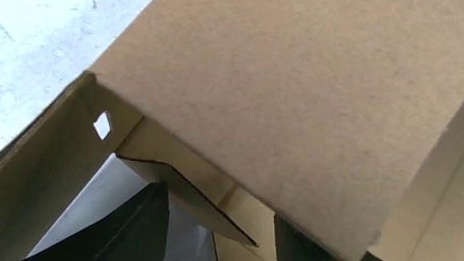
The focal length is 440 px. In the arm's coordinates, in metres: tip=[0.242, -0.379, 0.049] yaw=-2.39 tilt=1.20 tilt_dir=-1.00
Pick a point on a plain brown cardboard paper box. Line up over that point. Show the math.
Plain brown cardboard paper box: at (312, 53)
Going straight down, the gripper lands at: (219, 196)
Error right in the picture ≈ -0.019 m, ignoring height (the point only appears right of the landing spot because of the viewpoint)
Error up in the picture ≈ 0.009 m
Picture right, in the arm's axes = (cos(yaw), sin(yaw)) = (cos(-2.39), sin(-2.39)) = (-0.731, -0.683)
Picture up, in the arm's axes = (-sin(yaw), cos(yaw)) = (0.683, -0.731)
Move = error right × picture right + error up × picture up = -0.019 × (-0.731, -0.683) + 0.009 × (0.683, -0.731) = (0.020, 0.006) m
Target = tip + move = (0.242, -0.379) + (0.020, 0.006) = (0.262, -0.373) m
Distance to move = √(0.020² + 0.006²) = 0.021 m
Lined up to begin with (within 0.02 m)? 0.021 ≥ 0.02, so no
